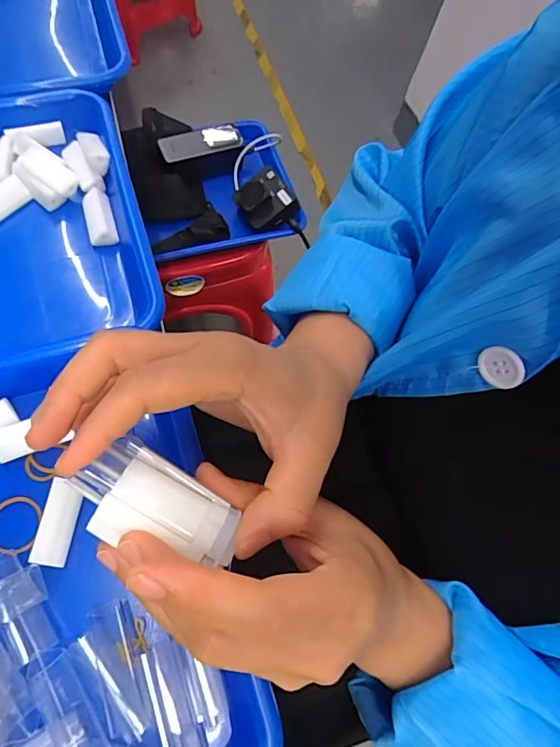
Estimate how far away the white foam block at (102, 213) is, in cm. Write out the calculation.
Endpoints: (92, 187), (107, 246)
Actual size ≈ 4.6 cm
Apparent size = √((107 − 92)² + (246 − 187)²) = 61 px
Focal length ≈ 470 px
Depth = focal length × actual size ÷ apparent size = 470 × 4.6 ÷ 61 = 35.4 cm
